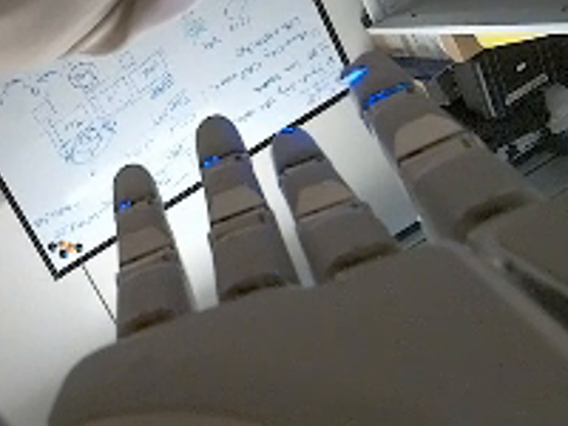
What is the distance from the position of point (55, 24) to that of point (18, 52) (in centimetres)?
1.7

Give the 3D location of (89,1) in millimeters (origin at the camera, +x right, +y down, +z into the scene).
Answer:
(-53, -54, 165)

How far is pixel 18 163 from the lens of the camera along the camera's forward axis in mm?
1909

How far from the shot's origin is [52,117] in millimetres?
1910

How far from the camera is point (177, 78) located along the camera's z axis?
2029mm

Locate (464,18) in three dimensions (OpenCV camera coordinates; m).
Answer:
(0.470, -0.510, 1.950)

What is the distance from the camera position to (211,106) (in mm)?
2102

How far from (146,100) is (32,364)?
3.618ft

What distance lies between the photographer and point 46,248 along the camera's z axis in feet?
6.636

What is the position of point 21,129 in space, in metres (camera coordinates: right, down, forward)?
(-0.838, -0.240, 1.883)

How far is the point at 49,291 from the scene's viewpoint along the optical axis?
2326mm

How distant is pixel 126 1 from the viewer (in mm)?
197

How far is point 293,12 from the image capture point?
2.118 m

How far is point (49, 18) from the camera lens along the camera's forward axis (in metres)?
0.160
